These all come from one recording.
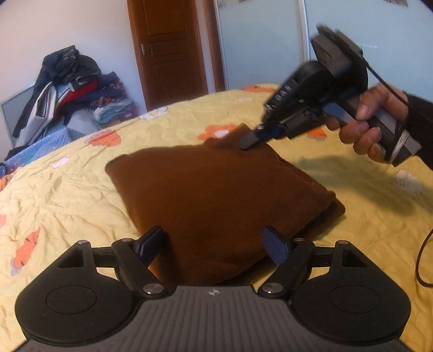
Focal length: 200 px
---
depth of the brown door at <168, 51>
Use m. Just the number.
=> 1.98
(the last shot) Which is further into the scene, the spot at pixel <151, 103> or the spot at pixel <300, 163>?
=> spot at pixel <151, 103>
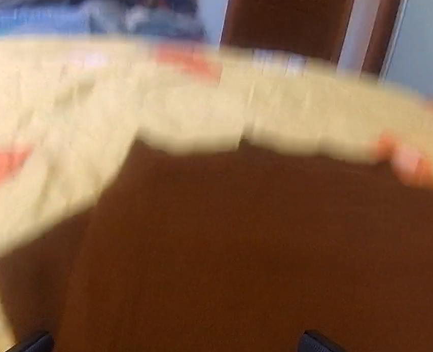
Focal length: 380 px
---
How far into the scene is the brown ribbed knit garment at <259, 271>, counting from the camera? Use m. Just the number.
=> 0.20
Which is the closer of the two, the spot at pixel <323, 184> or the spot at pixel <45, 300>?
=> spot at pixel <45, 300>
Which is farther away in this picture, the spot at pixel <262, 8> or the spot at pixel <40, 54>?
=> spot at pixel <262, 8>
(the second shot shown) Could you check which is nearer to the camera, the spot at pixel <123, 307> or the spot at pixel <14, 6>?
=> spot at pixel <123, 307>
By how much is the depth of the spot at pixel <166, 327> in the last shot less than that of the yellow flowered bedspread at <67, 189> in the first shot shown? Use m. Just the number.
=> 0.15
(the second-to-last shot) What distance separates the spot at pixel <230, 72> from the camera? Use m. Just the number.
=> 1.34
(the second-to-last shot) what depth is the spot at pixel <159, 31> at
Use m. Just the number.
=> 1.80
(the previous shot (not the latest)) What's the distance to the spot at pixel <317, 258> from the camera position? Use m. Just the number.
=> 0.08
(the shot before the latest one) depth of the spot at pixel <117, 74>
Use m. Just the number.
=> 1.80
